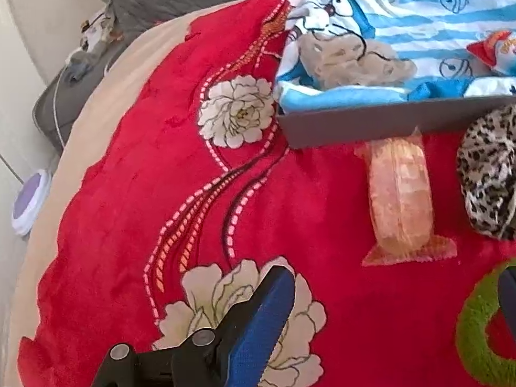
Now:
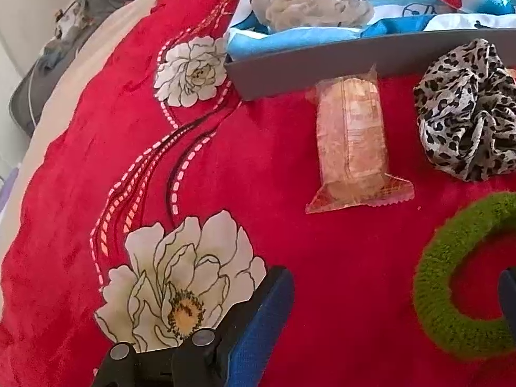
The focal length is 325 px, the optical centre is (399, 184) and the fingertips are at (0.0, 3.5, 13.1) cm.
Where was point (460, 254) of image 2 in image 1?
[496, 306]
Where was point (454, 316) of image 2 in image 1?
[491, 356]
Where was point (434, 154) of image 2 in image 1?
[477, 222]
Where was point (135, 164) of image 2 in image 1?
[186, 204]
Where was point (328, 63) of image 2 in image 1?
[376, 122]
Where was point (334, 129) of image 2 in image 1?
[387, 191]
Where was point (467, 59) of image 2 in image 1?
[503, 125]
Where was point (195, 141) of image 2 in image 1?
[247, 186]
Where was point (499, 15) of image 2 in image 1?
out of view
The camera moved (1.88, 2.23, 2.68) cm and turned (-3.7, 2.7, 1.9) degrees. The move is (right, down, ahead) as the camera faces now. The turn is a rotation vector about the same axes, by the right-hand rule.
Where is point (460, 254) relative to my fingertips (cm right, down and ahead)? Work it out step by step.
Match in image 1: (496, 306)
Lens distortion: too large to triangulate
Depth ≈ 13.9 cm
Right of the camera = (x - centre x) * depth / focal length = (460 - 399) * 13.9 / 325 = 2.6 cm
Down from the camera = (y - centre y) * depth / focal length = (254 - 184) * 13.9 / 325 = 3.0 cm
Offset = (right, down, depth) - fingertips = (2.6, 3.0, 13.9) - (0.0, 3.5, 13.1) = (2.6, -0.5, 0.8) cm
Is that point where the fingertips would close? maybe
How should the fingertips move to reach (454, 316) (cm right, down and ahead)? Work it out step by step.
Match in image 1: (491, 356)
Lens distortion: too large to triangulate
Depth ≈ 12.0 cm
Right of the camera ≈ 2.2 cm
Down from the camera ≈ 5.2 cm
Offset = (right, down, depth) - fingertips = (2.2, 5.2, 12.0) - (0.0, 3.5, 13.1) = (2.2, 1.7, -1.1) cm
Is that point where the fingertips would close? maybe
